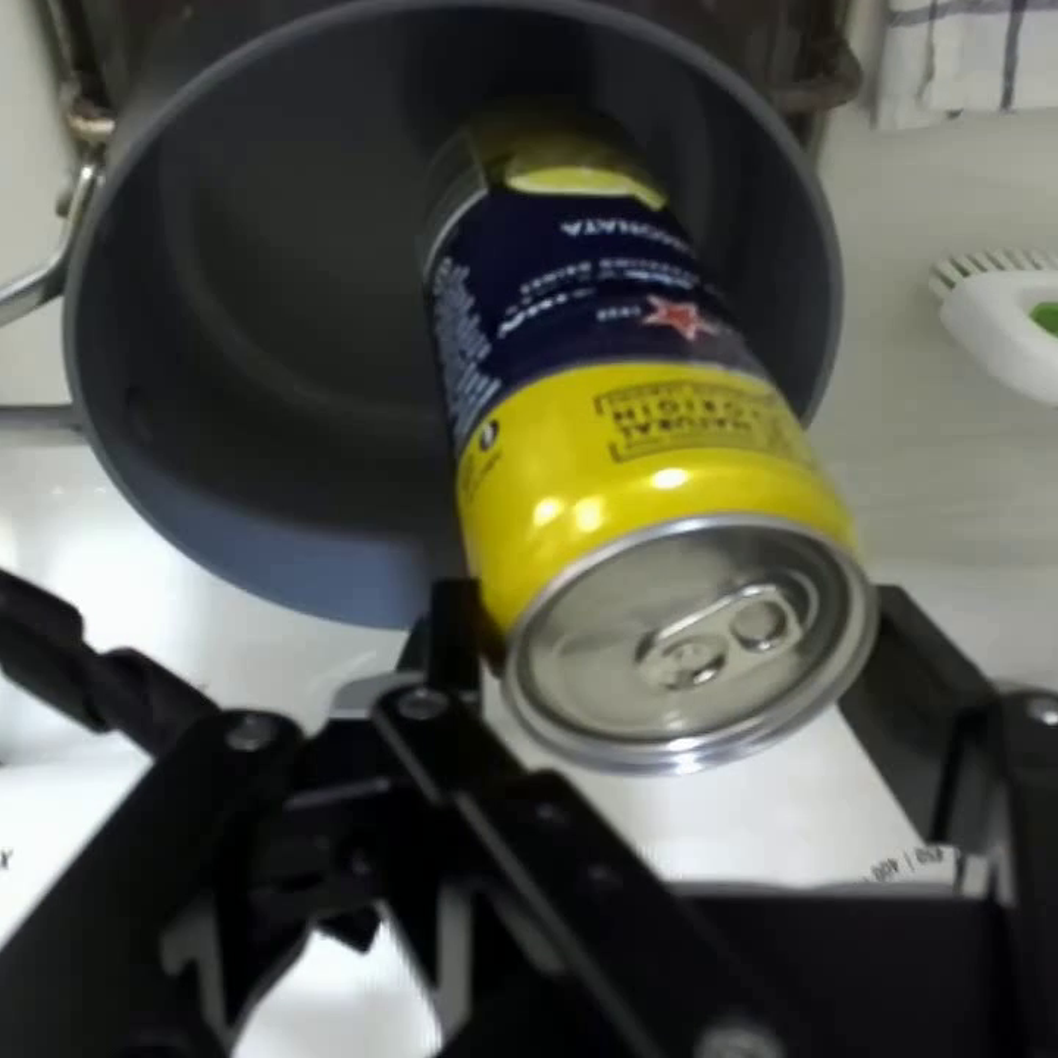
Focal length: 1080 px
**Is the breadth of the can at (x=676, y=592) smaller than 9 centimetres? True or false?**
True

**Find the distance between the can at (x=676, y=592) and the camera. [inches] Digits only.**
5.7

